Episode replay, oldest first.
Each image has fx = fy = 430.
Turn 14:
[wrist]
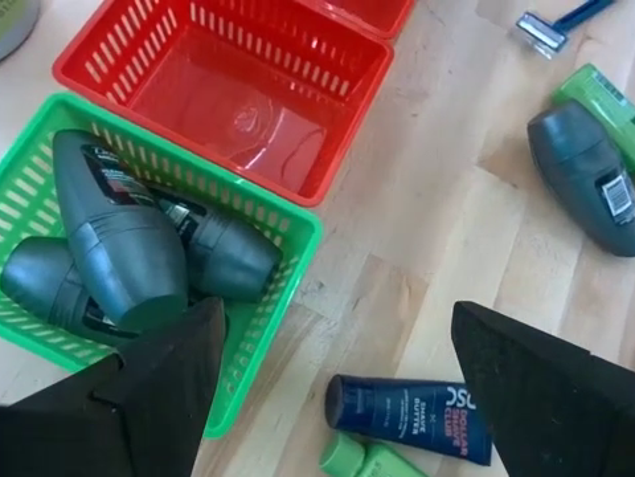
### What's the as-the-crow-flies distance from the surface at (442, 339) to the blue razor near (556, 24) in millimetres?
265 mm.

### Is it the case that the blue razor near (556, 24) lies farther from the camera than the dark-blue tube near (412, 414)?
Yes.

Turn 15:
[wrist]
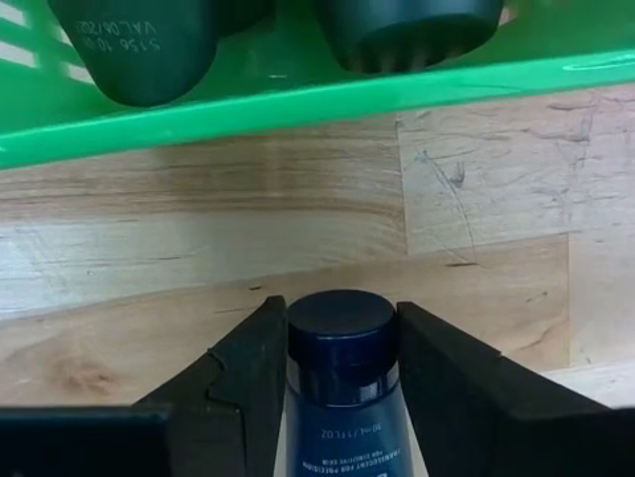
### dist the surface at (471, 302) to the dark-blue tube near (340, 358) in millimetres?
50 mm.

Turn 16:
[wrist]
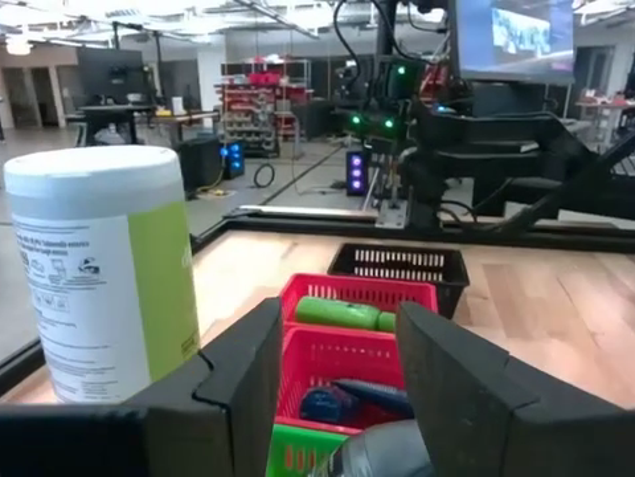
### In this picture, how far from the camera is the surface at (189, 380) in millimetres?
64 mm.

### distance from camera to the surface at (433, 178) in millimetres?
692 mm.

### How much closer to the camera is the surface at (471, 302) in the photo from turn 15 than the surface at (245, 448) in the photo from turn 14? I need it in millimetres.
105 mm.

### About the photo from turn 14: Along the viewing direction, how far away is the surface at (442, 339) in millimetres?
268 mm.

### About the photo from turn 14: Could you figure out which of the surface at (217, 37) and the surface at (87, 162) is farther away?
The surface at (217, 37).

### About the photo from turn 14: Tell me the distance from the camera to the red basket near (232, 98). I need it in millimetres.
283 mm.

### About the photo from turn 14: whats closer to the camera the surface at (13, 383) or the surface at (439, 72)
The surface at (13, 383).

